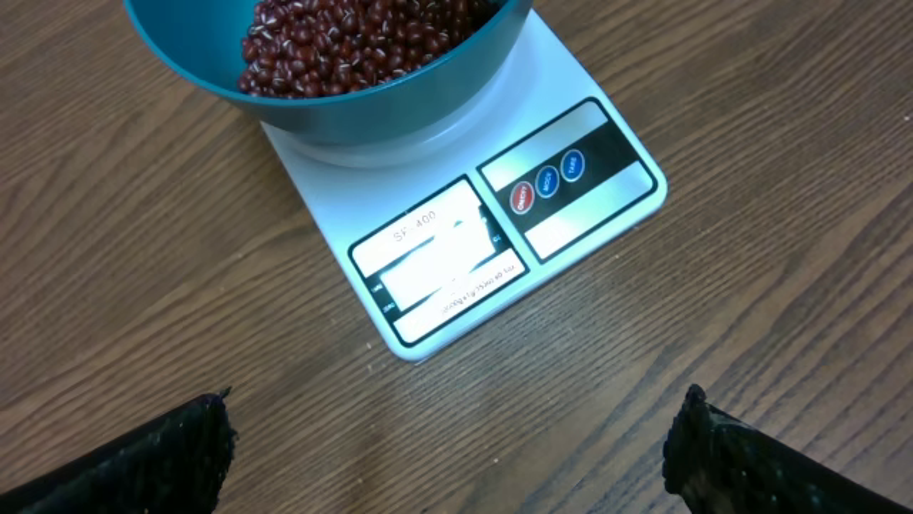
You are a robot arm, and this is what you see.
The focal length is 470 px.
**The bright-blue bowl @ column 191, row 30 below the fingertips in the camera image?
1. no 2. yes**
1

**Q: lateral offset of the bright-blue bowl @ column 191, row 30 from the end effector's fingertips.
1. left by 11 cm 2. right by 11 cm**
1

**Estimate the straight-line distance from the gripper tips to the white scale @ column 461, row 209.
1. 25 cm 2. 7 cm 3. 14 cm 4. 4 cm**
3

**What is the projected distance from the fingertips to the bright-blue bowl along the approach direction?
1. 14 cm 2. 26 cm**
1

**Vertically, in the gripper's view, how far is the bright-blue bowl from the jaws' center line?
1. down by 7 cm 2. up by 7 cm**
2

